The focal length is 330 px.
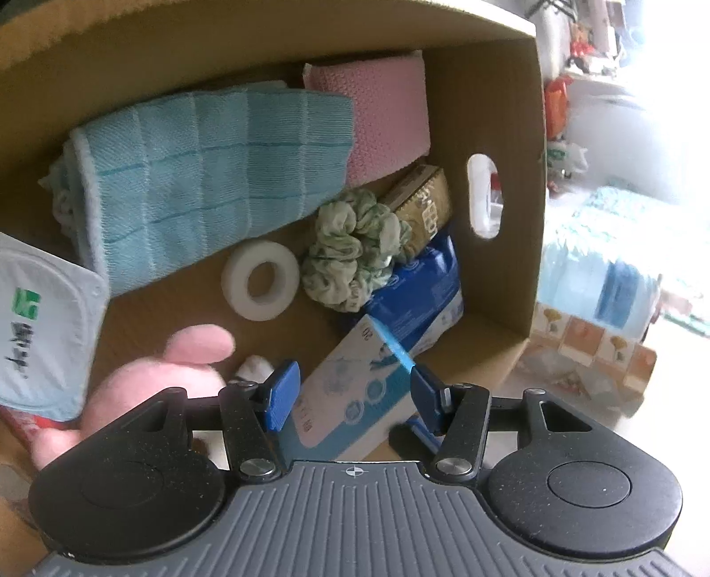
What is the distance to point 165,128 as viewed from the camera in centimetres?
10.5

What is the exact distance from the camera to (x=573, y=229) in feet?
4.273

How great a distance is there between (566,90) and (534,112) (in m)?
2.012

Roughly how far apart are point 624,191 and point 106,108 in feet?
7.441

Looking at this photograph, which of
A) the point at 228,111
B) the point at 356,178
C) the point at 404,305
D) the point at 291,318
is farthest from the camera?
the point at 404,305

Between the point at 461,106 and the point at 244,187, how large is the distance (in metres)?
0.173

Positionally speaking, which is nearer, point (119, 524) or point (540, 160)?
point (119, 524)

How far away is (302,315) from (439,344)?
147 millimetres

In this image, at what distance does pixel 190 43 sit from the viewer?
6.6 cm

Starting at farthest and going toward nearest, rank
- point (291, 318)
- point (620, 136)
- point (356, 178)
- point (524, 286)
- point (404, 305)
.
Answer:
1. point (620, 136)
2. point (524, 286)
3. point (404, 305)
4. point (291, 318)
5. point (356, 178)

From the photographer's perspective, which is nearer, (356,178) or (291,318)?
(356,178)

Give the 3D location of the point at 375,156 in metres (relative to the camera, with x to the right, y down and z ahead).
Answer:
(0.011, -0.083, 0.190)

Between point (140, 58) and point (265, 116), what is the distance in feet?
0.259

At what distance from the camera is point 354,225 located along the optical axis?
0.188 metres

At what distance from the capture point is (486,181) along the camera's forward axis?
242 millimetres

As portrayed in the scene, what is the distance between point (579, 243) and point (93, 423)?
3.474ft

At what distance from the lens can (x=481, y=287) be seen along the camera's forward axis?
0.299 metres

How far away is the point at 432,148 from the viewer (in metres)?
0.251

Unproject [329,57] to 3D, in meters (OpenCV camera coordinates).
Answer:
(-0.015, -0.133, 0.153)

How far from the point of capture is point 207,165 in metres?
0.127

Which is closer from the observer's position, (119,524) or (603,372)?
(119,524)

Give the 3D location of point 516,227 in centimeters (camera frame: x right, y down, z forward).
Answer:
(12.9, -5.3, 24.4)

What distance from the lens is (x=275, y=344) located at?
0.207m
